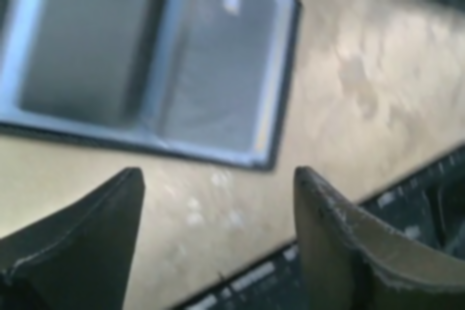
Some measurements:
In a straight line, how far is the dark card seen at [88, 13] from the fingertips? Approx. 9.5cm
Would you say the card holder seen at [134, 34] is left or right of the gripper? Left
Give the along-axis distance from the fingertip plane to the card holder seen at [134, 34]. Approx. 7.8cm
